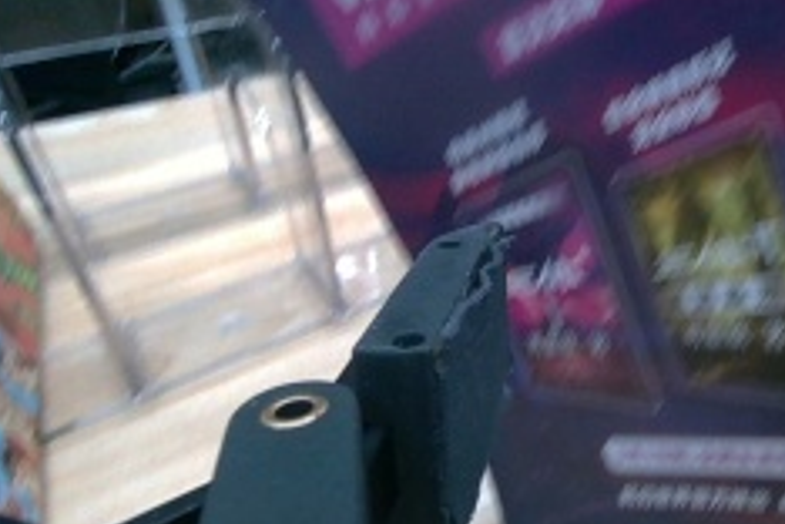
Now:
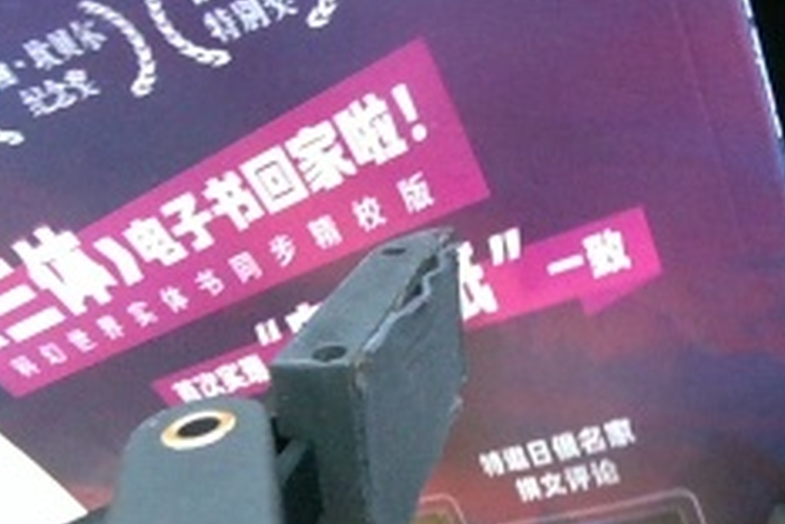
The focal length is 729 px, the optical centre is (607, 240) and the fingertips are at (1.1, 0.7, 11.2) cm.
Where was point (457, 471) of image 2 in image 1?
[782, 82]
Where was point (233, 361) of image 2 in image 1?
out of view
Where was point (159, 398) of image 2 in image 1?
[481, 59]
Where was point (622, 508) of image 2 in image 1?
out of view
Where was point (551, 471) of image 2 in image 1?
out of view
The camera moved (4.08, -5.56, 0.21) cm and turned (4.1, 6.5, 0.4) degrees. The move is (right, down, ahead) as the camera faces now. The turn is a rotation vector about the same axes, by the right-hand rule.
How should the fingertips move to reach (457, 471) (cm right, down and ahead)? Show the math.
Same point in image 1: (782, 82)
Lens distortion: small
Corrected for the turn = (782, 82) rotated by (-4.1, -6.5, -0.4) degrees = (694, 138)
Shift in y = 138 - 471 = -333 px
Pixels from centre = 138 - 240 = -102 px
Depth = (focal length × move down - pixels from centre × move ahead) / shift = (729 × (-5.56) - (-102) × 0.21) / (-333) = (-4053.24 - (-21.42)) / (-333) = -4031.82 / (-333) = 12.1 cm
Right of the camera = (x - centre x) × depth / focal length = (457 - 607) × 12.1 / 729 = -2.5 cm
Down from the camera = (y - centre y) × depth / focal length = (471 - 240) × 12.1 / 729 = 3.8 cm
From the fingertips = (right, down, depth) - fingertips = (-2.5, 3.8, 12.1) - (1.1, 0.7, 11.2) = (-3.6, 3.1, 0.9) cm
Between the fingers? no
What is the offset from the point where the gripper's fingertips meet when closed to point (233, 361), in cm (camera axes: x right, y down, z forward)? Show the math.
Same point in image 1: out of view, so can't triangulate
Depth by eye ≈ 13.5 cm
Right of the camera = (x - centre x) × depth / focal length = (233 - 607) × 13.5 / 729 = -6.9 cm
Down from the camera = (y - centre y) × depth / focal length = (361 - 240) × 13.5 / 729 = 2.2 cm
From the fingertips = (right, down, depth) - fingertips = (-6.9, 2.2, 13.5) - (1.1, 0.7, 11.2) = (-8.0, 1.5, 2.3) cm
Between the fingers? no
